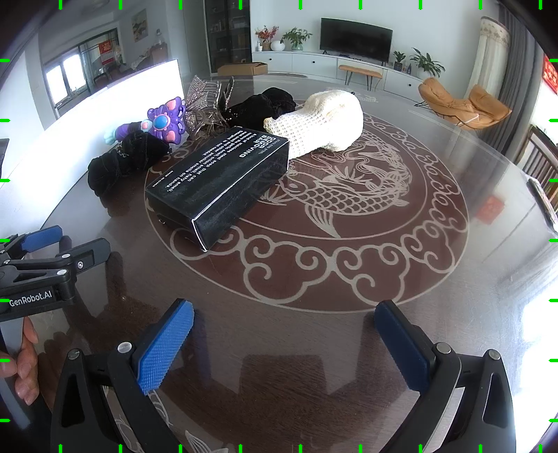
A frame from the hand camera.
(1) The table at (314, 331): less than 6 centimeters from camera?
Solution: no
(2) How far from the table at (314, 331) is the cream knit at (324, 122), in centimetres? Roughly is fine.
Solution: 17 centimeters
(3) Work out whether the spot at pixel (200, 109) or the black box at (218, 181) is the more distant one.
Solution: the spot at pixel (200, 109)
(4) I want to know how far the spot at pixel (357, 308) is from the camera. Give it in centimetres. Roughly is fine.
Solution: 11 centimeters
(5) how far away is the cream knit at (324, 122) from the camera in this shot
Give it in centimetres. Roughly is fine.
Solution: 18 centimeters
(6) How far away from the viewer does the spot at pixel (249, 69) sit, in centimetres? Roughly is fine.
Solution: 203 centimeters
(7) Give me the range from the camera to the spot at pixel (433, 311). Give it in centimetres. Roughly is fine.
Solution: 11 centimeters
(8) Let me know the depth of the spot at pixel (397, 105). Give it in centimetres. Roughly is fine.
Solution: 35 centimeters
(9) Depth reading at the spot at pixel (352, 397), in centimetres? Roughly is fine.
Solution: 9 centimeters
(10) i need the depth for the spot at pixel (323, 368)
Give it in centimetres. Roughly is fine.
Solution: 10 centimeters
